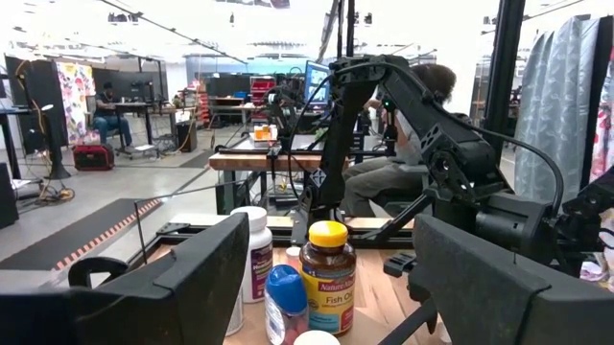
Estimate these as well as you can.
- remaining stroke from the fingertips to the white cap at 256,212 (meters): 0.31
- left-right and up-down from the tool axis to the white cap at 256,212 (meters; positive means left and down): (+0.09, +0.15)
